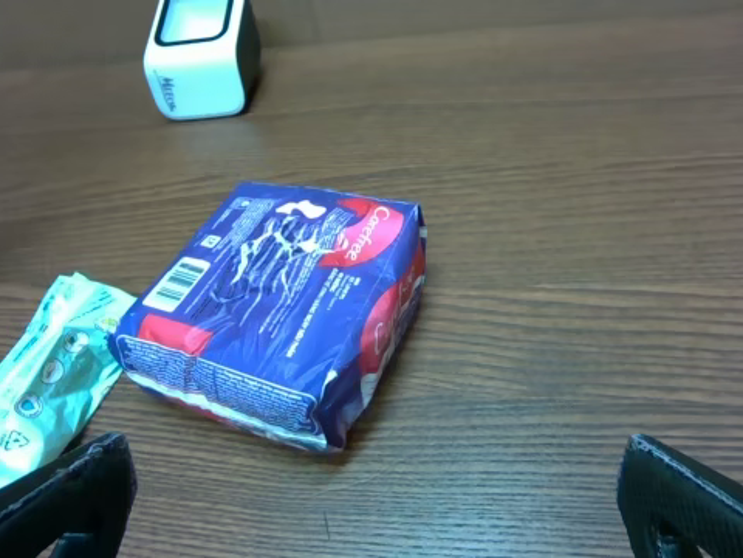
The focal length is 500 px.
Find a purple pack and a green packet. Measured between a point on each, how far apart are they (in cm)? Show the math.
Purple pack: pixel (259, 335), depth ≈ 21.6 cm
Green packet: pixel (8, 427), depth ≈ 23.4 cm
Offset in the image plane ≈ 13.1 cm
Depth offset = 23.4 - 21.6 = 1.8 cm
Distance = sqrt(offset in the image plane^2 + depth offset^2) = sqrt(13.1^2 + 1.8^2) = 13.2 cm
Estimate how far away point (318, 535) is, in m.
0.211
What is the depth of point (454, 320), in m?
0.278
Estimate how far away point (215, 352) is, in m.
0.214
